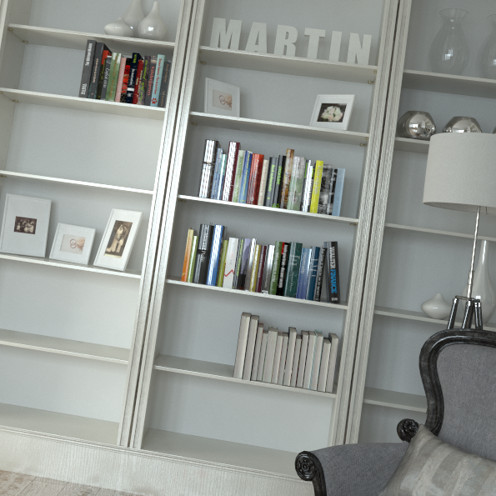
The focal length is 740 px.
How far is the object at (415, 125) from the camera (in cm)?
355.2
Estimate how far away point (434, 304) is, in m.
3.384
